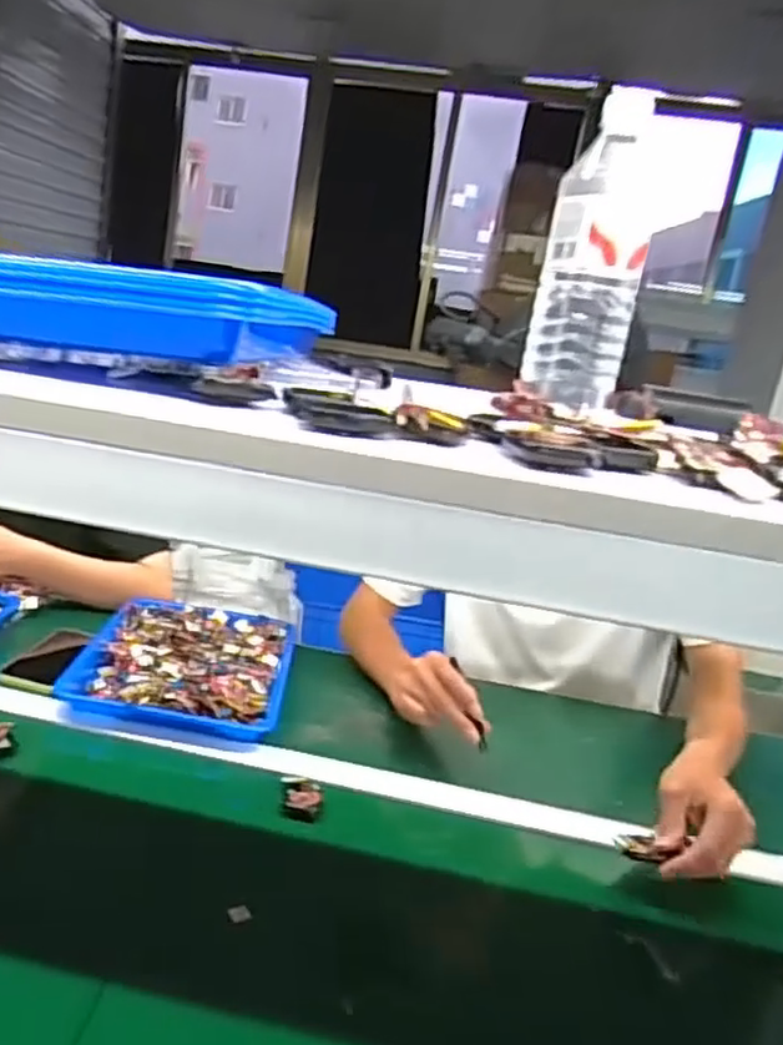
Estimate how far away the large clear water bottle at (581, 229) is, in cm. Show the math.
Edge pixels: (632, 87), (562, 406)
Physical size ≈ 23.2 cm
Size in pixels = √((632 - 562)² + (406 - 87)²) = 327 px
Focal length ≈ 820 px
Distance = focal length · physical size / size in pixels = 820 · 23.2 / 327 = 58.2 cm
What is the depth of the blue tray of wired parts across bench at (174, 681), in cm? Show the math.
Edge pixels: (57, 678), (279, 720)
Physical size ≈ 28.5 cm
Size in pixels = √((279 - 57)² + (720 - 678)²) = 226 px
Distance = focal length · physical size / size in pixels = 820 · 28.5 / 226 = 103.4 cm
